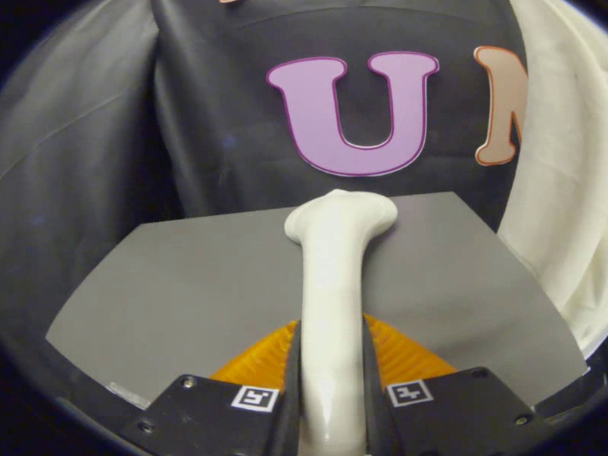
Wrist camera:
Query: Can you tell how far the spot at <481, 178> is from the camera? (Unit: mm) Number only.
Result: 439
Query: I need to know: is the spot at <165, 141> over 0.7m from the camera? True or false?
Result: False
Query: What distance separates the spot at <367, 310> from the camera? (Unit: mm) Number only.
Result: 162
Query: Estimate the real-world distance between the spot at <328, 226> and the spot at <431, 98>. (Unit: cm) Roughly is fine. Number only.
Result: 41
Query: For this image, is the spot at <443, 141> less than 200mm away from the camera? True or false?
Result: False
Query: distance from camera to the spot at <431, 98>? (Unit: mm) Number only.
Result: 371
